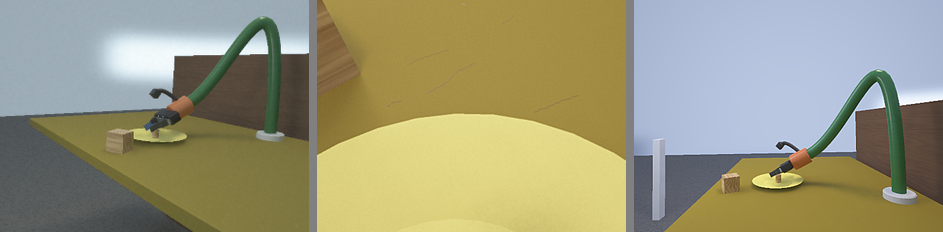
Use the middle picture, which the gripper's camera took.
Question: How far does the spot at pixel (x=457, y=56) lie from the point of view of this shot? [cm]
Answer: About 19.5 cm from the camera.

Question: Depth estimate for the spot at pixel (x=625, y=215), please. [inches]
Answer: I'd estimate 4.6 in.

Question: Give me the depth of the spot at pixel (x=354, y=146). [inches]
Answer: It's roughly 5.7 in from the lens.

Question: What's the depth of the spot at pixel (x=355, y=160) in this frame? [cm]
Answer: It's about 14.2 cm away.

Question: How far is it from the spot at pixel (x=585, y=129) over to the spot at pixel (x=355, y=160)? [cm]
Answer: ~10.1 cm

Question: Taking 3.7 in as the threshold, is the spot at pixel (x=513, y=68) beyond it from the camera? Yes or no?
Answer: yes

